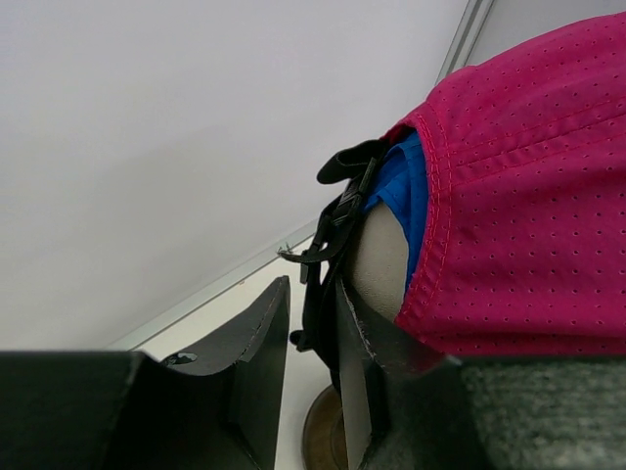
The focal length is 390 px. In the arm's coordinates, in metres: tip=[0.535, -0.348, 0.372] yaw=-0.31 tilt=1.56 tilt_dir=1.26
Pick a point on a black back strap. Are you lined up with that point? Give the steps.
Black back strap: at (328, 245)
Going straight down, the gripper lands at: (310, 285)
Offset right in the image ≈ 0.003 m
Offset up in the image ≈ 0.003 m
Image right, in the arm's axes = (cos(yaw), sin(yaw)) = (cos(-0.31), sin(-0.31)) = (0.952, -0.305)
Image up, in the arm's axes = (-sin(yaw), cos(yaw)) = (0.305, 0.952)
Move = offset right × image right + offset up × image up = 0.003 × (0.952, -0.305) + 0.003 × (0.305, 0.952) = (0.004, 0.002) m
Goal = tip + move = (0.535, -0.348) + (0.004, 0.002) = (0.539, -0.346) m
Length of the move = √(0.004² + 0.002²) = 0.004 m
Lined up (within 0.02 m)? 0.004 < 0.02, so yes
